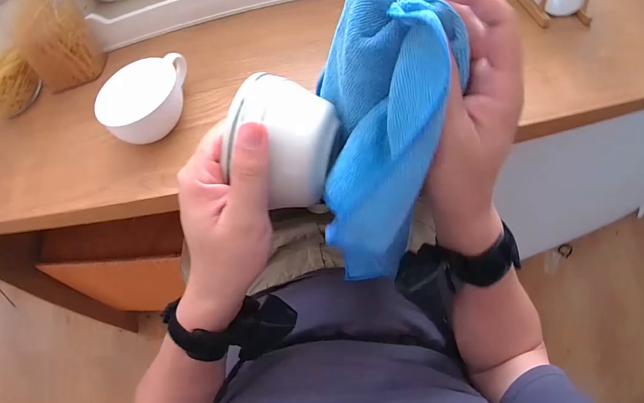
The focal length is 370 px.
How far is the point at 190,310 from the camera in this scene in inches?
9.95

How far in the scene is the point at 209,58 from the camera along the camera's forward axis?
17.90 inches

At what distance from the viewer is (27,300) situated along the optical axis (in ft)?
3.876

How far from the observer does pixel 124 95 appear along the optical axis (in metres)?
0.352

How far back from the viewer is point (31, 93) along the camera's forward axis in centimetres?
45.3

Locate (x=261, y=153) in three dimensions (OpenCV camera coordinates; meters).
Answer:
(-0.035, -0.029, 0.216)

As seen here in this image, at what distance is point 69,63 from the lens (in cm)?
42.3

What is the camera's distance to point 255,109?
22.4 centimetres

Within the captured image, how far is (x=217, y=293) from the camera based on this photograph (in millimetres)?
241

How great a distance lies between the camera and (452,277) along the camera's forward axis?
0.259 m
